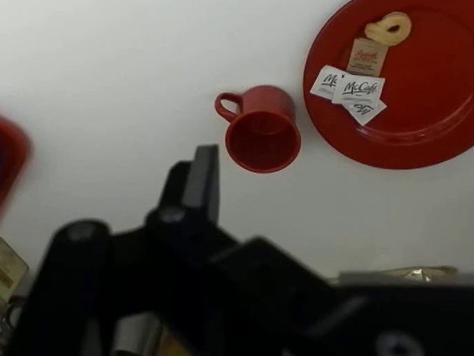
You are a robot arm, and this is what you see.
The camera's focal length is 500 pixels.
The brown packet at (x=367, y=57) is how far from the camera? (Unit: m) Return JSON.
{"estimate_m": 0.62}
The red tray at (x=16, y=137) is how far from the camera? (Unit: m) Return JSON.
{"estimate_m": 0.71}
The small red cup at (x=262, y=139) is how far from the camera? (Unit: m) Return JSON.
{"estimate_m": 0.68}
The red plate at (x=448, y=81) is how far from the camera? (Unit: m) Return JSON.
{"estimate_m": 0.63}
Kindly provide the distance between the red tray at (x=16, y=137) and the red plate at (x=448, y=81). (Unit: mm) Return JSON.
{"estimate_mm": 590}
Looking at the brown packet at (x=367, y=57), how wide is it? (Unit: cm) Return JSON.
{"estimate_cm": 4}
